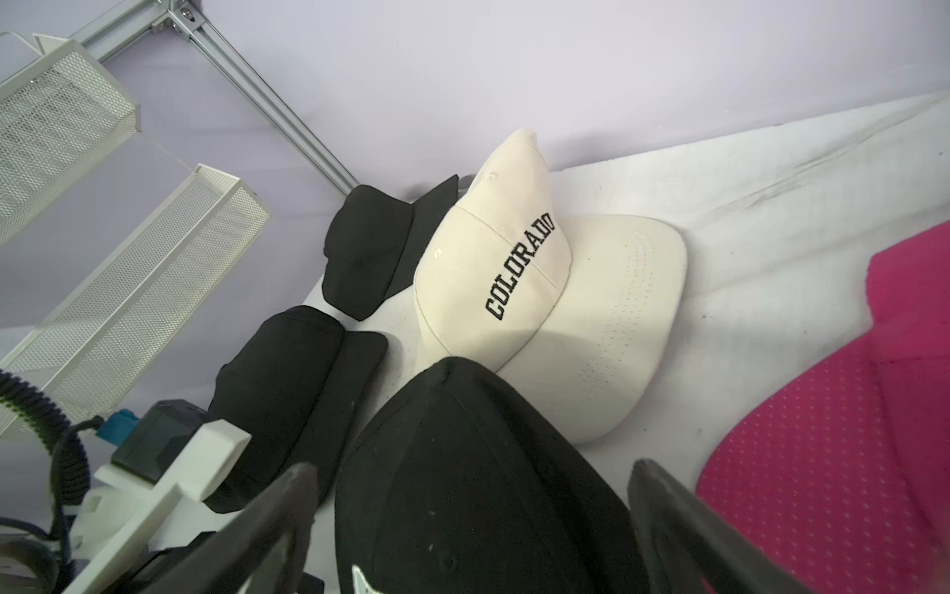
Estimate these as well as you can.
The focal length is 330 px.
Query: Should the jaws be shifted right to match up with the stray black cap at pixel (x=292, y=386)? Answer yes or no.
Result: no
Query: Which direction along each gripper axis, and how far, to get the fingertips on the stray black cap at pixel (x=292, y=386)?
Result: left 191 mm, down 156 mm, forward 210 mm
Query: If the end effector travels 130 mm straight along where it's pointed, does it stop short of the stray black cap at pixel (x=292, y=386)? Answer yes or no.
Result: yes
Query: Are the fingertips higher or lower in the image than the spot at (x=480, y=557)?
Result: higher
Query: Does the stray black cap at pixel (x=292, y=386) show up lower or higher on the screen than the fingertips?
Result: higher
